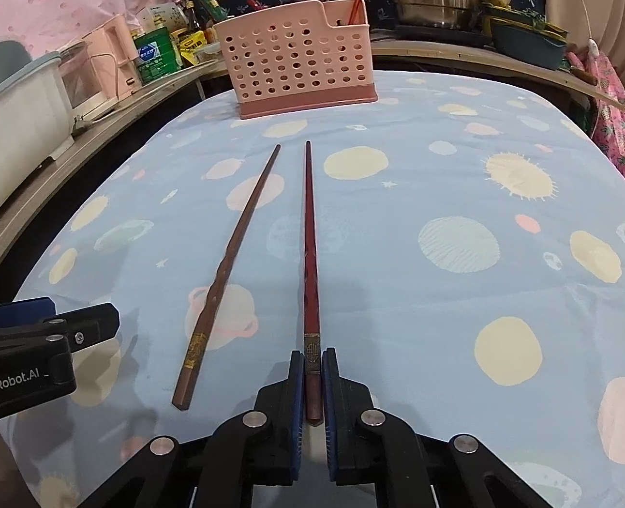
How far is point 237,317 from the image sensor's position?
0.151m

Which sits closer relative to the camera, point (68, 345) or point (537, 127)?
point (68, 345)

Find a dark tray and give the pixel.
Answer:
(526,41)

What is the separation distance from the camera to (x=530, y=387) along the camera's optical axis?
0.095 m

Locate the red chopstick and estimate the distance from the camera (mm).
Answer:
(309, 251), 168 mm

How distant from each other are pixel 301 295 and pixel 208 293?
5.3cm

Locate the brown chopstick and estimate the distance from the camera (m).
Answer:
(222, 271), 0.174 m

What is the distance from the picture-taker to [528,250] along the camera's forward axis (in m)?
0.146

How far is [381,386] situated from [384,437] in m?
0.053

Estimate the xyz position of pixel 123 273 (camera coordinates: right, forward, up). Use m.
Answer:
(-0.145, 0.197, -0.012)

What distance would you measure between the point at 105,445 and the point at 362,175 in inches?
9.67

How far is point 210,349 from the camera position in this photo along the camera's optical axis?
0.140 metres

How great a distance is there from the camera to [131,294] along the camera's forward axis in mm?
180

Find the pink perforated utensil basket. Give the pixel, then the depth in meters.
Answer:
[300, 65], 0.318 meters

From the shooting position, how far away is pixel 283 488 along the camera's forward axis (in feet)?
0.293

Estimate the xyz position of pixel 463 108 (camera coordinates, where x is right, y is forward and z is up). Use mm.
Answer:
(183, 304, 184)

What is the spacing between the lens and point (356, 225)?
0.183 meters

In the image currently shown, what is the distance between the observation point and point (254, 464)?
0.190ft

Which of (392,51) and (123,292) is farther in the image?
(392,51)

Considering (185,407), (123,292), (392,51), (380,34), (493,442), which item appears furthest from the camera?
(380,34)

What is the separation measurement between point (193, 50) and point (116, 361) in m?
1.100
